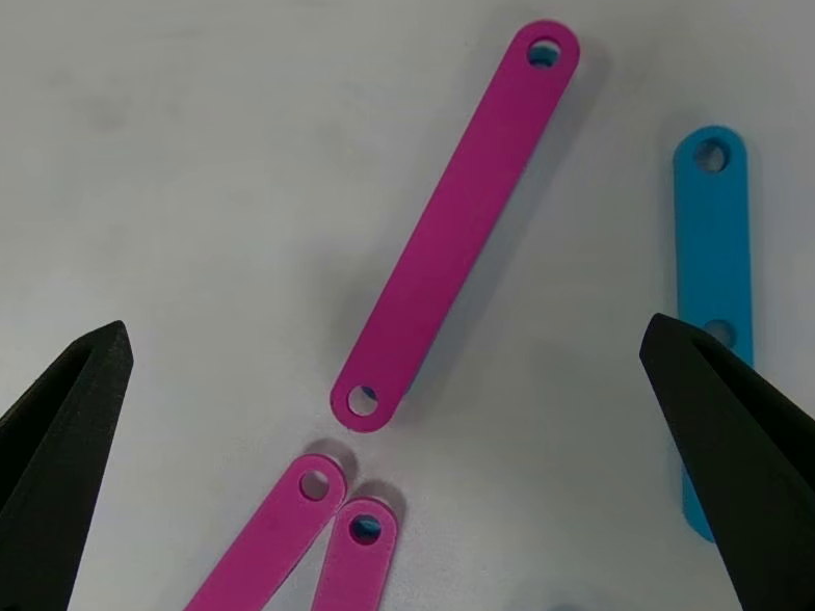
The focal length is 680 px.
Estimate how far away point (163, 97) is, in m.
0.227
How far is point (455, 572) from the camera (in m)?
0.212
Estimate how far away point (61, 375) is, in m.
0.108
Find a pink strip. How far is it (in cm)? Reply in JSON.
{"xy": [454, 223], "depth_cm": 19.9}
